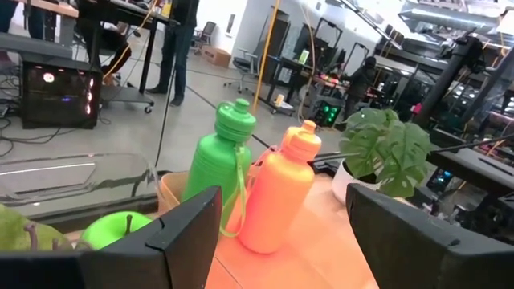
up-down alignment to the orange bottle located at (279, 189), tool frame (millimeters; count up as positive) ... -108
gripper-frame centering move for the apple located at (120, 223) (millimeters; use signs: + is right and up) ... (-137, -92)
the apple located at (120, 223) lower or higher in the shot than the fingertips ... lower
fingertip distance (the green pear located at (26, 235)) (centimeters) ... 21.5
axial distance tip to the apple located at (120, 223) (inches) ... 4.0
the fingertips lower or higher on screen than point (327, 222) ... higher
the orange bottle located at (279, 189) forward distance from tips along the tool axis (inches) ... 7.7
